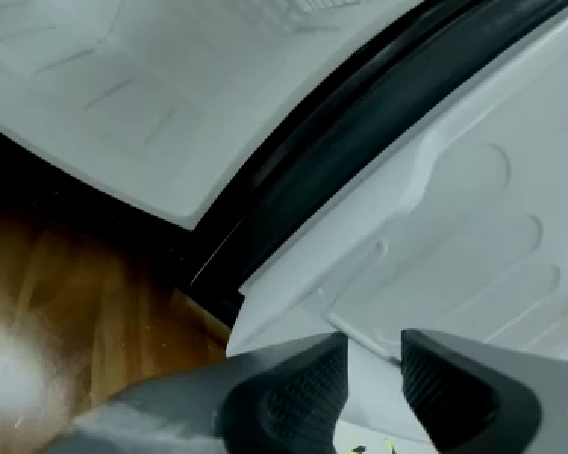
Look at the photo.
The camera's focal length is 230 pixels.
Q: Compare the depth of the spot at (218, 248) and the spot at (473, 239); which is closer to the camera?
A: The spot at (473, 239)
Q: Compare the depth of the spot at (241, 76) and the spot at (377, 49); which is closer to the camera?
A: The spot at (377, 49)
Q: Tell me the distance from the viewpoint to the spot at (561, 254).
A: 0.088 meters
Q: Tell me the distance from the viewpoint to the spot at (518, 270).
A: 0.105 meters
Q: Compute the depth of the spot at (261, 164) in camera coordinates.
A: 0.149 meters
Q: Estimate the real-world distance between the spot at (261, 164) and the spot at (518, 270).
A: 0.198 meters
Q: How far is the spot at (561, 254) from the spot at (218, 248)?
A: 0.256 meters
